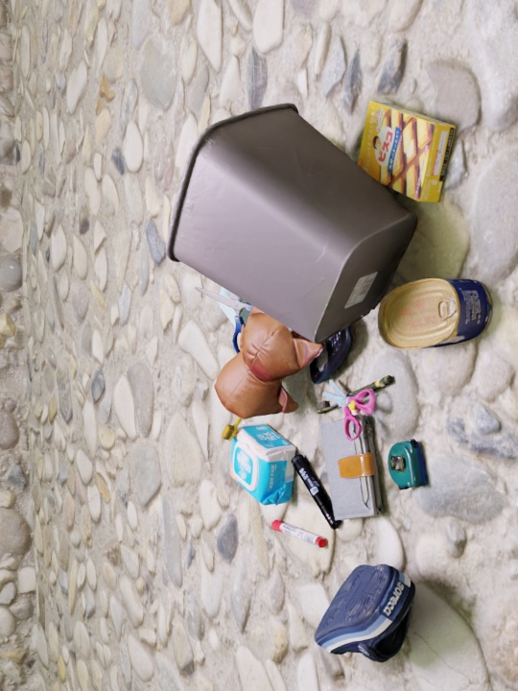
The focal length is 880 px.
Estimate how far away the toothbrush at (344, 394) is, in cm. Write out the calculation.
Edge pixels: (316, 406), (394, 376)
Real span parallel to the image plane ≈ 10.9 cm
Span in the image = √((394 - 316)² + (406 - 376)²) = 84 px
Depth = focal length · real span / span in the image = 880 · 10.9 / 84 = 114.2 cm
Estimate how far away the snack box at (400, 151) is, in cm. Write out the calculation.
Edge pixels: (361, 139), (448, 159)
Real span parallel to the image plane ≈ 10.4 cm
Span in the image = √((448 - 361)² + (159 - 139)²) = 89 px
Depth = focal length · real span / span in the image = 880 · 10.4 / 89 = 102.8 cm
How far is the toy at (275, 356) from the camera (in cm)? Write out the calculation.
Edge pixels: (286, 327), (240, 418)
Real span parallel to the image plane ≈ 14.3 cm
Span in the image = √((286 - 240)² + (418 - 327)²) = 102 px
Depth = focal length · real span / span in the image = 880 · 14.3 / 102 = 123.4 cm
